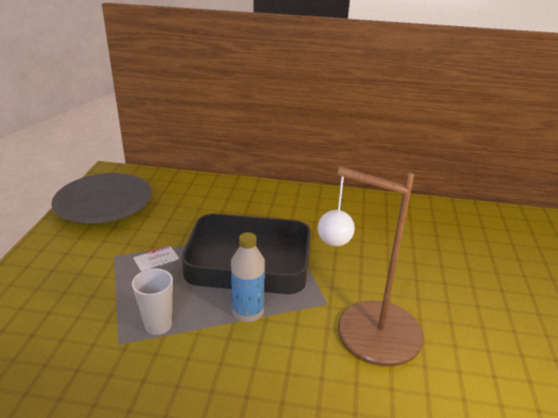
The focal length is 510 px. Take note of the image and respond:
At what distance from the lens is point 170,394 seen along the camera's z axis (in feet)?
2.729

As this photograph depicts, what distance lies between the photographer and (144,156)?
168.0 cm

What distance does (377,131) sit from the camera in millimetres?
1508

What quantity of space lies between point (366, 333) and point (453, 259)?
0.337m

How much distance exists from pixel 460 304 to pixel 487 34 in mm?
722

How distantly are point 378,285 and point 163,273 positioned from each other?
44.2 cm

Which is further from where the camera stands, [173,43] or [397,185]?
[173,43]

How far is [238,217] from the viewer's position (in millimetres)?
1182

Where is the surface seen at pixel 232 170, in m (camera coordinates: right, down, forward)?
(-0.150, -0.125, 1.655)

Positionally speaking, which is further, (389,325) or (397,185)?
(389,325)

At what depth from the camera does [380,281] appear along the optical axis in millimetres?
1080

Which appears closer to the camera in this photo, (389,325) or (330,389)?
(330,389)

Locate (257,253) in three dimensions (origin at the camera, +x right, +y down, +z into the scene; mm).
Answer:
(-38, 80, 912)

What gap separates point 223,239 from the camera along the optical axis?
1184 millimetres

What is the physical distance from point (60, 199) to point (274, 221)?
1.779 ft

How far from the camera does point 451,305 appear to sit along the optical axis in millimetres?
1026

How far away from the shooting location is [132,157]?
168.9 cm

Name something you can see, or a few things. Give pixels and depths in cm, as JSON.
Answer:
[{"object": "cup", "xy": [154, 303], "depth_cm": 88.5}, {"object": "plate", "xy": [101, 198], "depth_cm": 131.5}, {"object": "card", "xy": [155, 259], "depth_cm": 111.9}, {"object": "ball", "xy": [336, 228], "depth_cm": 80.6}]
